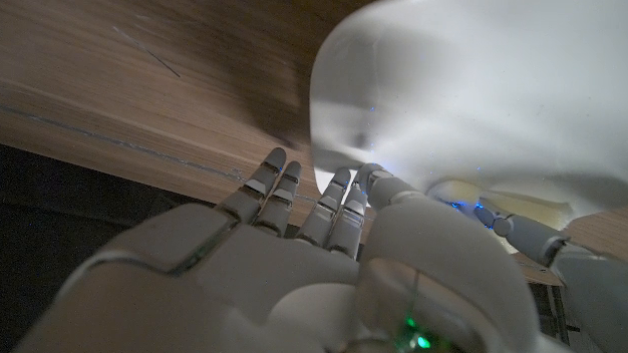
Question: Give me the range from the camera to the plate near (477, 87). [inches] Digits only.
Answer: 3.8

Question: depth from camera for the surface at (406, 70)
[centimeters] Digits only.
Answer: 9.8

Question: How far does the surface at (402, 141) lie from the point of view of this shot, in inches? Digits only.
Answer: 5.6

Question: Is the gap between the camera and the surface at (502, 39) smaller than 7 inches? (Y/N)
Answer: Y

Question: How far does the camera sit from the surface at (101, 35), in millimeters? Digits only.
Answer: 139

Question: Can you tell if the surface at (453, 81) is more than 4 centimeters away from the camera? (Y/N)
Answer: Y

